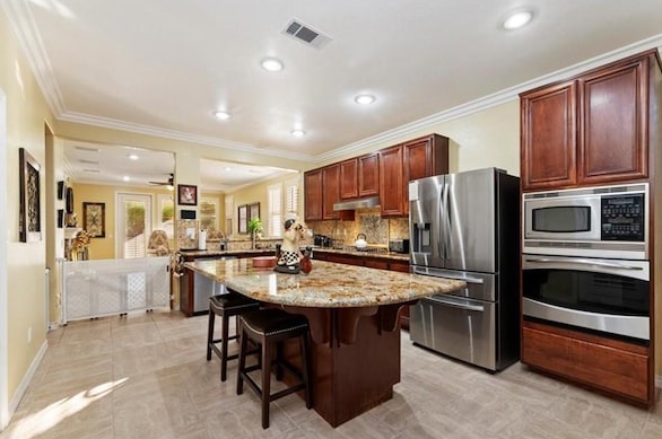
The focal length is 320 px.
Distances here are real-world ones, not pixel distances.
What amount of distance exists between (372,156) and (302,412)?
341 centimetres

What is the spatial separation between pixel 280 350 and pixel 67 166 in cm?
714

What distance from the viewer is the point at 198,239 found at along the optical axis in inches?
196

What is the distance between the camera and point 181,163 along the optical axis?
4.87m

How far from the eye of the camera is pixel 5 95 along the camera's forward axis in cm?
207

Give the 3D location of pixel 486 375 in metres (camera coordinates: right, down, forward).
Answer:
(1.31, 1.31, 2.65)

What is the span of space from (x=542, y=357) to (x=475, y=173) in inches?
63.1

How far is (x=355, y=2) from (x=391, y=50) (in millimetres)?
618

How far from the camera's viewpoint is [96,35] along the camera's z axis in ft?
8.04

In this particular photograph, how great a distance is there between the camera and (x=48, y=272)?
12.4 ft

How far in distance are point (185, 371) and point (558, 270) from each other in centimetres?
316

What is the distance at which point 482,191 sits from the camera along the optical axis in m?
2.77

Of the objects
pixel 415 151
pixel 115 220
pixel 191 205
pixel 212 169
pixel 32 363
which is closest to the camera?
pixel 32 363

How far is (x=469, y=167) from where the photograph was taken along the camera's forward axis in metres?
3.71

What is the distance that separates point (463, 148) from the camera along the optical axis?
3.76 meters

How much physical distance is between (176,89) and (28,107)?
116 cm

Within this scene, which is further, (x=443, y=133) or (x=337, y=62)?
(x=443, y=133)

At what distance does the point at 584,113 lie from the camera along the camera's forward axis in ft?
7.68

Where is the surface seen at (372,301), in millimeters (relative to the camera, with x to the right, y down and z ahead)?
(192, 378, 1466)

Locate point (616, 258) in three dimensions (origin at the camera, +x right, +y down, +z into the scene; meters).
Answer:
(1.98, 0.27, 2.16)

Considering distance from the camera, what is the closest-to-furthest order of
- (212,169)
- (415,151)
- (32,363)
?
(32,363) < (415,151) < (212,169)

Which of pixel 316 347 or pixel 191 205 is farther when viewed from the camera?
pixel 191 205

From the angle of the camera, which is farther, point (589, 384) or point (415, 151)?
point (415, 151)
